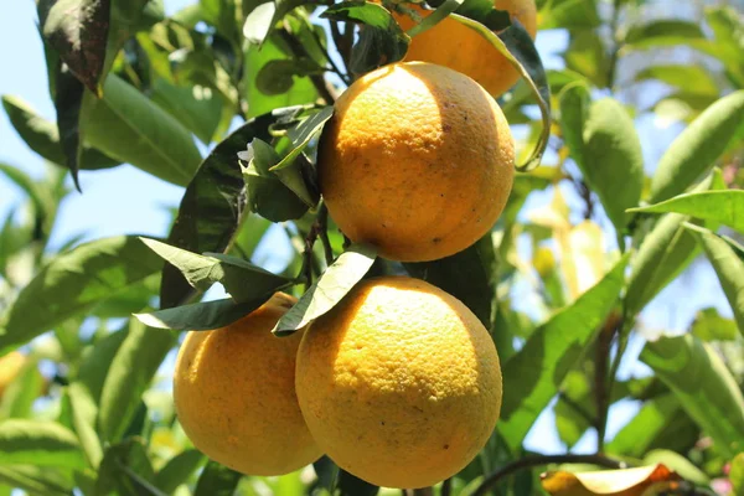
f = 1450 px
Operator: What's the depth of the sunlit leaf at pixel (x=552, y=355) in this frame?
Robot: approx. 64.6 centimeters
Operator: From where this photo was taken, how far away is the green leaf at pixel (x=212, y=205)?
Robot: approx. 58.6 centimeters
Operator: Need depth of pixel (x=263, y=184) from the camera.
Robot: approx. 52.6 centimeters
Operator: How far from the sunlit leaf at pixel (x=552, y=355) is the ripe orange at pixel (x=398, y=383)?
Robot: approx. 17.4 centimeters
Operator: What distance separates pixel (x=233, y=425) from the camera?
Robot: approx. 52.9 centimeters
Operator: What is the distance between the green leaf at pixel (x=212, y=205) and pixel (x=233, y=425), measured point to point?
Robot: approx. 10.1 centimeters
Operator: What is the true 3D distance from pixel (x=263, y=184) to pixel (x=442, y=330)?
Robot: approx. 8.6 centimeters
